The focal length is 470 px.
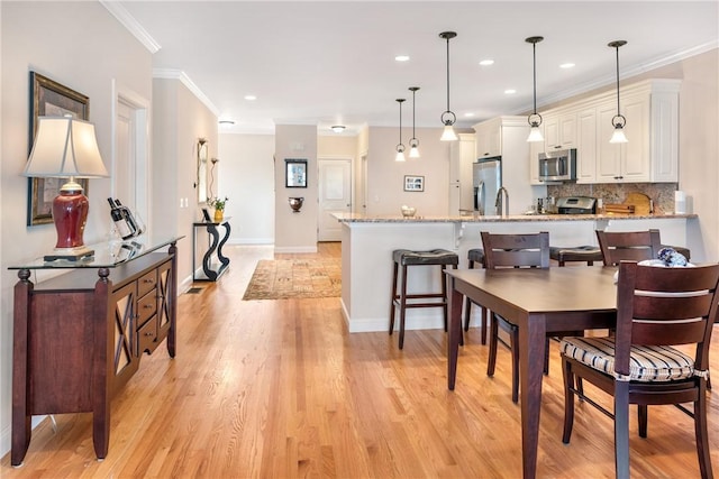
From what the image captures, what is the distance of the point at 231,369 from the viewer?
10.4 ft

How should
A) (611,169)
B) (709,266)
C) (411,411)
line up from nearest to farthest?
(709,266) → (411,411) → (611,169)

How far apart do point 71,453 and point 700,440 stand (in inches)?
105

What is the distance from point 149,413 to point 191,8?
9.18 ft

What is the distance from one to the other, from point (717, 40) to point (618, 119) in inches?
39.5

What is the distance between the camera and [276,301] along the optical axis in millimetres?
5238

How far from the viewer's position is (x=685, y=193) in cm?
452

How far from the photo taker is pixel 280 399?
268cm

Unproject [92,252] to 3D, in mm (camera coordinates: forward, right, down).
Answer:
(2332, -1324, 67)

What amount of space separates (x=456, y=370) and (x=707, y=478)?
1398 millimetres

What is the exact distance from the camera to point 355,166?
1095cm

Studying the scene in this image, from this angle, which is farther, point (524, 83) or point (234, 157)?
point (234, 157)

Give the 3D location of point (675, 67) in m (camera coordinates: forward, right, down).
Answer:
(4.59, 3.09, -1.68)

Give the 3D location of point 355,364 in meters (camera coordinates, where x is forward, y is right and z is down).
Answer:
(3.28, -0.03, 0.87)

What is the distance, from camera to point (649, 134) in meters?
4.55

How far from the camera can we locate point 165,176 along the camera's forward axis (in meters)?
5.39

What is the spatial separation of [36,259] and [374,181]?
283 inches

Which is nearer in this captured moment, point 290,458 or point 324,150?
point 290,458

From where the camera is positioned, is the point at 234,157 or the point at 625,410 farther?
the point at 234,157

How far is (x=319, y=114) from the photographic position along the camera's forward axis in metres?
8.12

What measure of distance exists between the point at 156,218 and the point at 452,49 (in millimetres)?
3704

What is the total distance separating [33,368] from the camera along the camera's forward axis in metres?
2.06

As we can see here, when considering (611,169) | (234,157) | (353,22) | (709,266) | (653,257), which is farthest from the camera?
(234,157)
